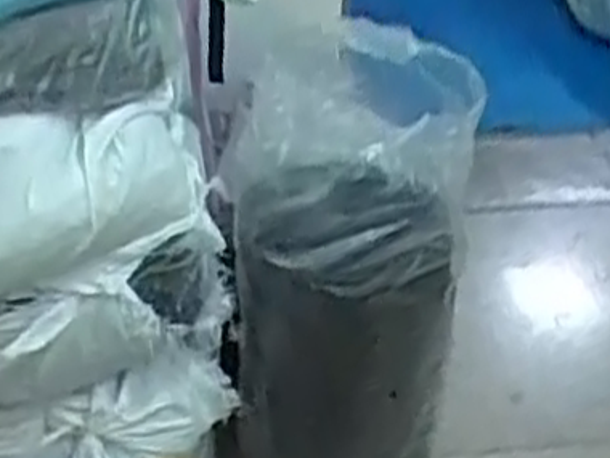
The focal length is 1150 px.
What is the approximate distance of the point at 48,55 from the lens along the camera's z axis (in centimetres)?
112.6

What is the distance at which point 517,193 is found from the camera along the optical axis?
215.1cm

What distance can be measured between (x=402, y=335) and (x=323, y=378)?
12.1cm

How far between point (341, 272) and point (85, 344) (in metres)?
0.301

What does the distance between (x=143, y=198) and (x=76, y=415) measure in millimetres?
299

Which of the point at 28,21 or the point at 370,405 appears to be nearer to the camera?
the point at 28,21

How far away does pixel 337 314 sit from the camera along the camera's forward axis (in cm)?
134.1

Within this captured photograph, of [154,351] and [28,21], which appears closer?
[28,21]

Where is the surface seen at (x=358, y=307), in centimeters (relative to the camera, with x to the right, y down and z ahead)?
(6.1, 9.1, 132.7)

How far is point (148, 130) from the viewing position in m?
1.212

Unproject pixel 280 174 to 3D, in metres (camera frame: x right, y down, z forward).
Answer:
(-0.027, -0.059, 1.244)

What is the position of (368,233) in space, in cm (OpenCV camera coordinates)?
(6.8, 0.5, 126.1)

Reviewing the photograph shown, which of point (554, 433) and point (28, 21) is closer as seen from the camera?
point (28, 21)

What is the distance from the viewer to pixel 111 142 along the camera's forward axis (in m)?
1.180

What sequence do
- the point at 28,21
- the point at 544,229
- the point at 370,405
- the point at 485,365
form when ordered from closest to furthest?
the point at 28,21
the point at 370,405
the point at 485,365
the point at 544,229

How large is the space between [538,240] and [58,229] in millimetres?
1171

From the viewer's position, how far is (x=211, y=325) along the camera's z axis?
1389 mm

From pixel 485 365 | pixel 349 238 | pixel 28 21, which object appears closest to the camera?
pixel 28 21

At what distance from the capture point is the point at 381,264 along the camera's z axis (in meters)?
1.288

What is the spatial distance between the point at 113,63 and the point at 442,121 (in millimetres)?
347

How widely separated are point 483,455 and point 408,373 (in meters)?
0.379

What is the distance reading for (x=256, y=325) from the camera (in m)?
1.413

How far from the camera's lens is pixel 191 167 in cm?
131.5
